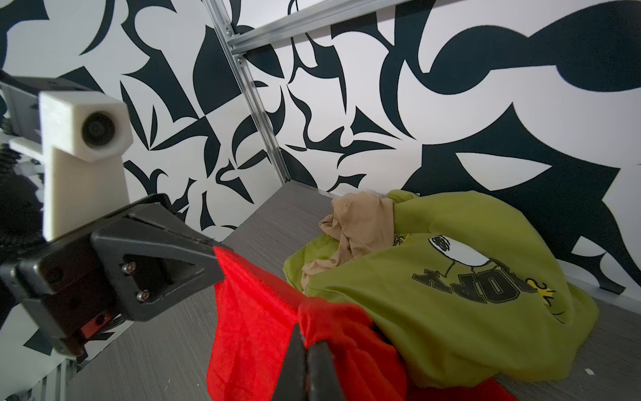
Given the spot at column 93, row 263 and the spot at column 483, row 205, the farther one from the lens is the spot at column 483, row 205.
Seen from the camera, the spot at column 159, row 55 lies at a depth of 51 cm.
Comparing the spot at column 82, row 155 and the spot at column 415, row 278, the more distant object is the spot at column 415, row 278.
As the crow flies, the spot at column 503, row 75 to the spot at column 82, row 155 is 44 cm.
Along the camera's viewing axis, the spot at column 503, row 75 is 31 cm out.
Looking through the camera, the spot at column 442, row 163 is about 44 cm away.
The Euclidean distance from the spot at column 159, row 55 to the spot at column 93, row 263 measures 56 cm.
